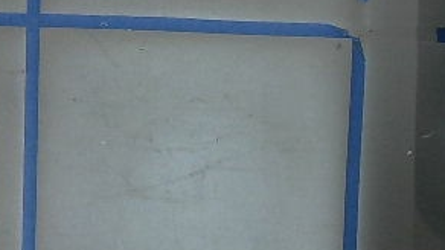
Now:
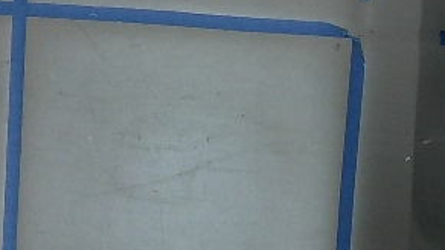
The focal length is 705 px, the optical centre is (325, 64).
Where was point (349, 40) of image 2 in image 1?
[350, 40]
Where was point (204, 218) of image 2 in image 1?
[216, 216]
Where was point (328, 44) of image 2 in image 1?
[329, 45]
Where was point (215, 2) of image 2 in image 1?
[220, 7]
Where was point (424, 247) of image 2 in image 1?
[428, 238]
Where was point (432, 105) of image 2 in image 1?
[431, 101]
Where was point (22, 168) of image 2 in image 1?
[39, 173]
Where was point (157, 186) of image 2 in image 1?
[169, 187]
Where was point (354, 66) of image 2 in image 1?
[355, 65]
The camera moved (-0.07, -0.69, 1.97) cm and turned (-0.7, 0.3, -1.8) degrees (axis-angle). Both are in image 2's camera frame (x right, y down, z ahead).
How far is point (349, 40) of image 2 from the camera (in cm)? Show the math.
Match in image 1: (350, 40)
Lens distortion: small
Without the rotation = (350, 40) rotated by (0.7, -0.3, 1.8) degrees = (347, 32)
Parallax in y = 32 - 40 = -8 px, too small to triangulate
Depth ~ 49.6 cm
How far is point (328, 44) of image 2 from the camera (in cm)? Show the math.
Match in image 1: (329, 45)
Lens distortion: small
Without the rotation = (329, 45) rotated by (0.7, -0.3, 1.8) degrees = (326, 36)
Parallax in y = 36 - 44 = -8 px, too small to triangulate
Depth ~ 49.6 cm
